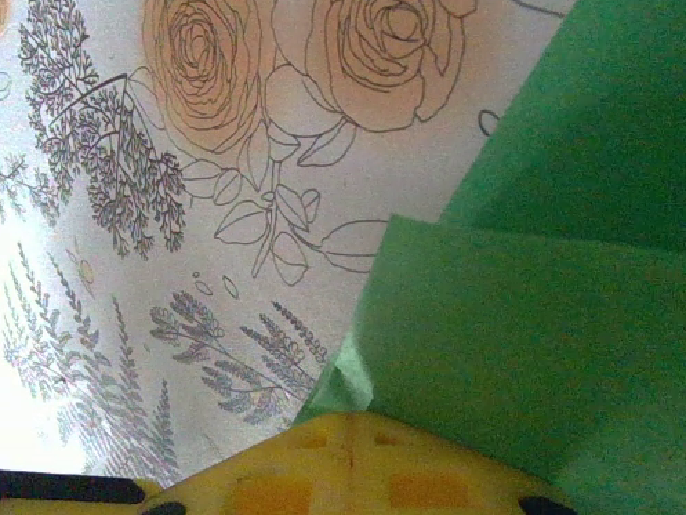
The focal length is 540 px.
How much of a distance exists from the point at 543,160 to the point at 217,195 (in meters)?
0.065

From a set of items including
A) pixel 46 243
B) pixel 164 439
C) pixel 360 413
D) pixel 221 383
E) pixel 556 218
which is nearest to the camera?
pixel 556 218

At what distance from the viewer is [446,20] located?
0.064 m

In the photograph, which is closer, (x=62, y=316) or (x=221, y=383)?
(x=221, y=383)

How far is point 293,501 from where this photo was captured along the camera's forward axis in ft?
0.237

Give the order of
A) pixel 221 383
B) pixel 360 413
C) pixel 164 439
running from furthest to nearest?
1. pixel 164 439
2. pixel 221 383
3. pixel 360 413

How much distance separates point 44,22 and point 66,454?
17.2 cm

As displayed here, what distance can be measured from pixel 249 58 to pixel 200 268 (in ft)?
0.156

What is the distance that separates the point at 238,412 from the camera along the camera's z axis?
122mm

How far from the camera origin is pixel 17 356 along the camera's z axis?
238 mm

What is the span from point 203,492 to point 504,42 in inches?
2.52

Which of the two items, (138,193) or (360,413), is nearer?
(360,413)

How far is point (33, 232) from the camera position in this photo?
0.596 feet

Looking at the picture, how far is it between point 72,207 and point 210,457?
81 millimetres

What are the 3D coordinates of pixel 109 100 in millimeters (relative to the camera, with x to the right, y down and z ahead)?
(-54, -37, 124)

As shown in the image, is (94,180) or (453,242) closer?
(453,242)

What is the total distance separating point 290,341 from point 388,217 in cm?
3.6

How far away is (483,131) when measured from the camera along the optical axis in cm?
6.5

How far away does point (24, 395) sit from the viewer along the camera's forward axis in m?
0.248

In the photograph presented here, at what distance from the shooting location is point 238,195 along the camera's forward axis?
0.101m

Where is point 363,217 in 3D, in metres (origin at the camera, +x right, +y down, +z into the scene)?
(0.003, -0.006, 0.082)

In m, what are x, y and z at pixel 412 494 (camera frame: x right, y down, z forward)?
(0.009, 0.031, 0.073)

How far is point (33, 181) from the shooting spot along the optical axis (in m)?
0.169
